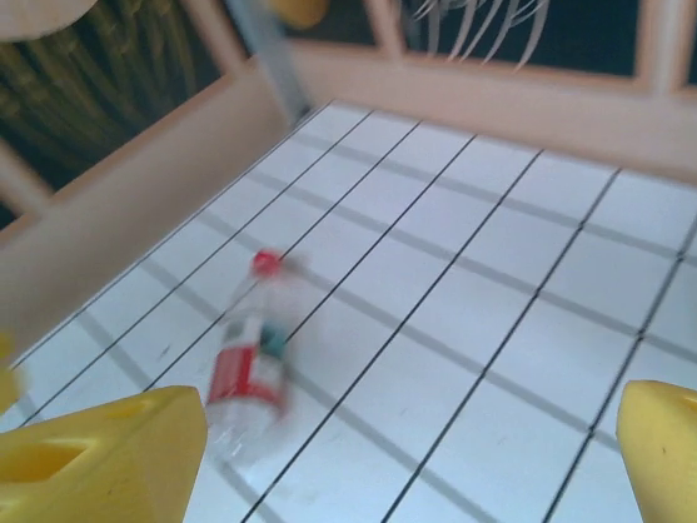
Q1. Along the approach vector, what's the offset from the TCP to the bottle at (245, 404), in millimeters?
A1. About 241 millimeters along the axis.

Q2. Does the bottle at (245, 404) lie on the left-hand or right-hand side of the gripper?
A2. It's left for the bottle at (245, 404).

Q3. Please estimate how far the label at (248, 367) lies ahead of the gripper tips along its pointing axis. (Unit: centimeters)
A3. It's 27.1 centimeters.

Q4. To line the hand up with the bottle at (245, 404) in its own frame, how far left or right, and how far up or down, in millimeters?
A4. The gripper should go 135 millimeters to the left and 251 millimeters down.

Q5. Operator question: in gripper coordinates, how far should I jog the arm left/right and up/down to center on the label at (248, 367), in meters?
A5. The alignment correction needed for the label at (248, 367) in gripper coordinates is 0.139 meters to the left and 0.236 meters down.

